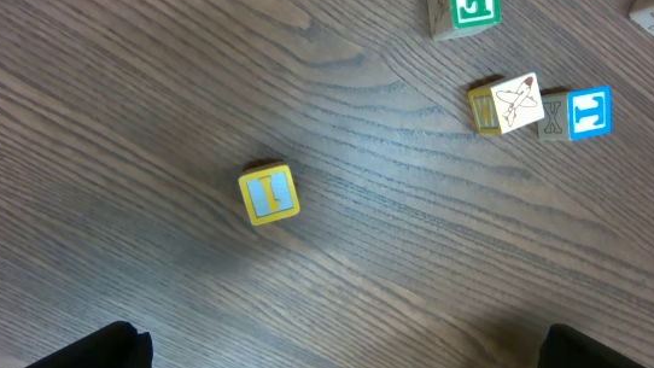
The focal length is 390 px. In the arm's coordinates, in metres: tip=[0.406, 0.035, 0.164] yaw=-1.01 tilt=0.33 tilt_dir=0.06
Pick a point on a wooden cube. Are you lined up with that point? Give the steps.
Wooden cube: pixel (504, 101)
Going straight down, the gripper lands at: (288, 216)
Error right in the picture ≈ 0.129 m
Error up in the picture ≈ 0.075 m
Picture right, in the arm's axes = (cos(yaw), sin(yaw)) = (cos(-1.01), sin(-1.01)) = (0.532, -0.847)
Picture up, in the arm's axes = (-sin(yaw), cos(yaw)) = (0.847, 0.532)
Move = error right × picture right + error up × picture up = 0.129 × (0.532, -0.847) + 0.075 × (0.847, 0.532) = (0.132, -0.069) m
Target = tip + move = (0.406, 0.035) + (0.132, -0.069) = (0.538, -0.034) m
Length of the move = √(0.132² + (-0.069)²) = 0.149 m
Lined up (within 0.02 m)? 0.149 ≥ 0.02, so no
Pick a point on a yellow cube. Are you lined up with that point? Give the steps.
Yellow cube: pixel (266, 182)
Going straight down, the gripper lands at: (288, 216)
Error right in the picture ≈ -0.015 m
Error up in the picture ≈ 0.026 m
Picture right, in the arm's axes = (cos(yaw), sin(yaw)) = (cos(-1.01), sin(-1.01)) = (0.532, -0.847)
Picture up, in the arm's axes = (-sin(yaw), cos(yaw)) = (0.847, 0.532)
Move = error right × picture right + error up × picture up = -0.015 × (0.532, -0.847) + 0.026 × (0.847, 0.532) = (0.014, 0.027) m
Target = tip + move = (0.406, 0.035) + (0.014, 0.027) = (0.420, 0.062) m
Length of the move = √(0.014² + 0.027²) = 0.030 m
Lined up (within 0.02 m)? 0.030 ≥ 0.02, so no
